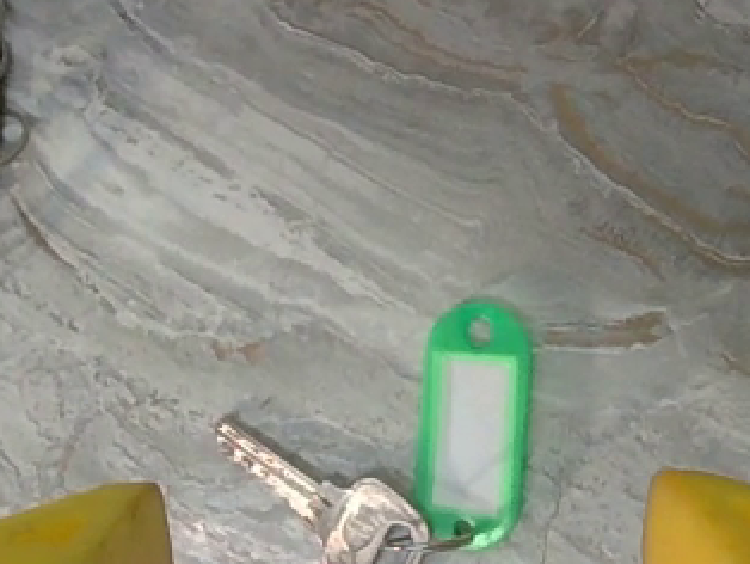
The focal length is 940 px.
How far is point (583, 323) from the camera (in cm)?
18.3
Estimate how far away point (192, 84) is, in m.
0.217
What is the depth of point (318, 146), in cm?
20.5
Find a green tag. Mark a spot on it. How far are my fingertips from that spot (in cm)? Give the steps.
Where the fingertips would meet: pixel (407, 524), depth ≈ 9.3 cm
Green tag: pixel (476, 385), depth ≈ 18.7 cm
Forward = object depth − fingertip depth = 18.7 − 9.3 = 9.4 cm
Right of the fingertips ≈ 1.5 cm
Down from the fingertips ≈ 0.8 cm
Distance = √(forward² + right² + down²) = √(9.4² + 1.5² + 0.8²) = 9.6 cm
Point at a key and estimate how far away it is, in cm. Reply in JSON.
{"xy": [359, 522], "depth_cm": 19.2}
